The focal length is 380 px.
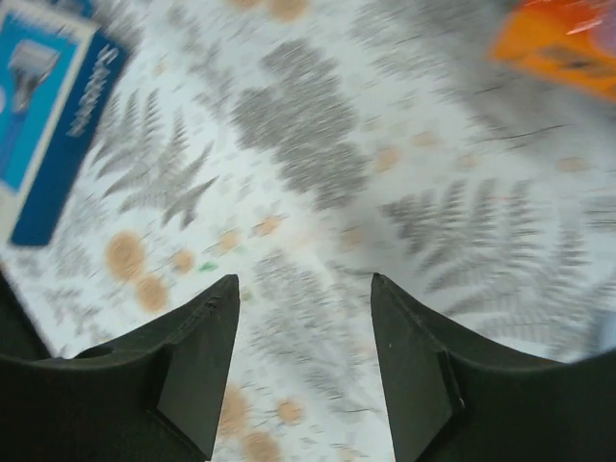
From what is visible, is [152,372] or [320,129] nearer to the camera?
[152,372]

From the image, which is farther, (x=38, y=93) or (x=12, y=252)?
(x=12, y=252)

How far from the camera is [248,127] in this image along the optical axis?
286 millimetres

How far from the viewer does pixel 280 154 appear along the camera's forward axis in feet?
0.911

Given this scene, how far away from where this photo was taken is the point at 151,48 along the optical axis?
0.314 m

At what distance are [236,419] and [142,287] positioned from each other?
12.8cm

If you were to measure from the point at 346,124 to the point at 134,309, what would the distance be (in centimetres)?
22.5

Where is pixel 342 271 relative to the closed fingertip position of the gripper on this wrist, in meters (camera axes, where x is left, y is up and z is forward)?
(-0.025, -0.006, 0.113)

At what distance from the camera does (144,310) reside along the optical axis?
0.307 m

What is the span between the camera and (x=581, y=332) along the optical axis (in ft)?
0.723

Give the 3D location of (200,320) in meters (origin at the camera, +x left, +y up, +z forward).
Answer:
(0.028, -0.022, 0.097)

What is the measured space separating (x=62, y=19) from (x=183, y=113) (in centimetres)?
11.8

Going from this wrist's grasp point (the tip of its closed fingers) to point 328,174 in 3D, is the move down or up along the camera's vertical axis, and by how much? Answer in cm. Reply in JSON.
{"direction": "up", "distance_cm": 6.2}

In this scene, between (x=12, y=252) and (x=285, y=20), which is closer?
(x=285, y=20)

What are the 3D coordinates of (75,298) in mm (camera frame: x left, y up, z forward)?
(204, -56, 329)

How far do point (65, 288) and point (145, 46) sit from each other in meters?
0.221

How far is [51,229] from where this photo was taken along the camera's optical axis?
330 mm

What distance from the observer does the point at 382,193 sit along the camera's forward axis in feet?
0.840

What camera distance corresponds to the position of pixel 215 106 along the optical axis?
11.61 inches

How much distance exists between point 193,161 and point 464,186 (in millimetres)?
201

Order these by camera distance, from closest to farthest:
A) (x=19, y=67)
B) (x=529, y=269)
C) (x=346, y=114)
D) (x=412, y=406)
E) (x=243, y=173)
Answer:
1. (x=412, y=406)
2. (x=529, y=269)
3. (x=346, y=114)
4. (x=243, y=173)
5. (x=19, y=67)

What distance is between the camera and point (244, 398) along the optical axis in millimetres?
280

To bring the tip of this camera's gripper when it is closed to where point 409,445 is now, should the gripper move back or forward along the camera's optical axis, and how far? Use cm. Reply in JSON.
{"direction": "back", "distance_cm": 5.6}

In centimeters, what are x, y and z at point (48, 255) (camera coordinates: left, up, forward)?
(23.5, -1.8, 33.9)

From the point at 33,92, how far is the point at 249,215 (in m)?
0.207

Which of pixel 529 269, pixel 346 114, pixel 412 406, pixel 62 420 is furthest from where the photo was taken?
pixel 346 114

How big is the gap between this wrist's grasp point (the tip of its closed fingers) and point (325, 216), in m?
0.123
